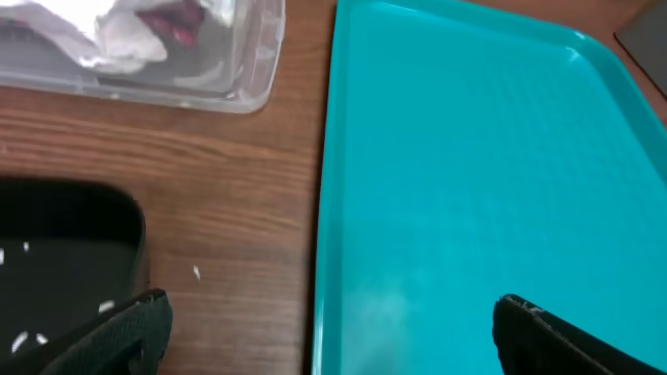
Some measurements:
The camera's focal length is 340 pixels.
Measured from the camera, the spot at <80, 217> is 15 centimeters away.
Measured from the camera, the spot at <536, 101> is 30 centimeters away.
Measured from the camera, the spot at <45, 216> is 15 centimeters away.
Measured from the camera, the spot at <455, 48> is 32 centimeters away.
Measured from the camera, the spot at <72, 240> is 16 centimeters away.
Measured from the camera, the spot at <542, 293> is 20 centimeters away.
